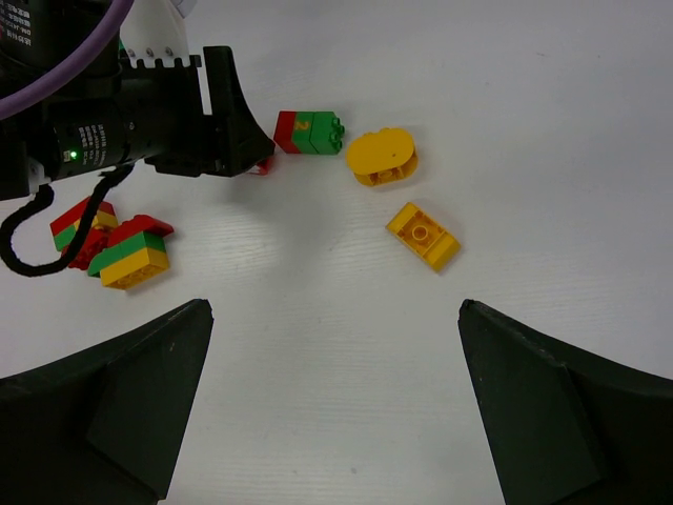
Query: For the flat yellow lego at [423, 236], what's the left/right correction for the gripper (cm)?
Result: right by 7.8 cm
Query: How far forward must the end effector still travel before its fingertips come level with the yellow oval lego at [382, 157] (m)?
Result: 0.224 m
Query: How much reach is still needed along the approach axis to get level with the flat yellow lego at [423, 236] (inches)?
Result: 6.6 in
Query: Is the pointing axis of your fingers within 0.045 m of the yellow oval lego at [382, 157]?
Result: nope
